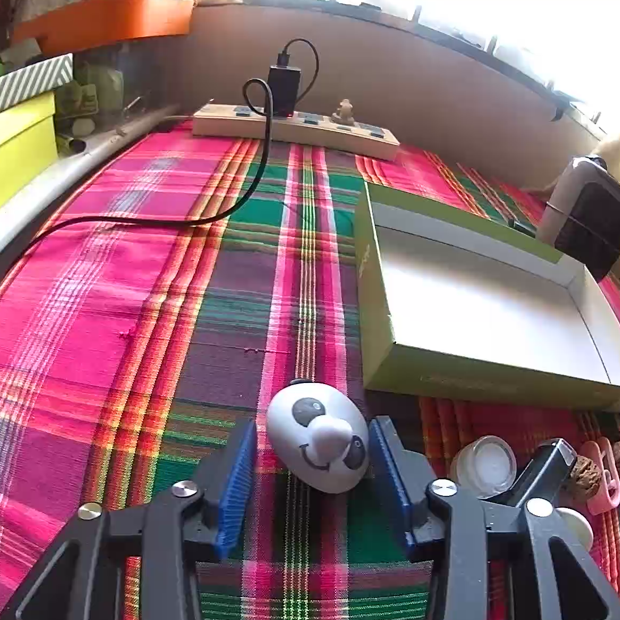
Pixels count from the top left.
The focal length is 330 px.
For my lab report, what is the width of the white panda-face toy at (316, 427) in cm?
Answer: I'd say 4.4 cm.
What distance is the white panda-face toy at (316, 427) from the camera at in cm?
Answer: Roughly 10.7 cm.
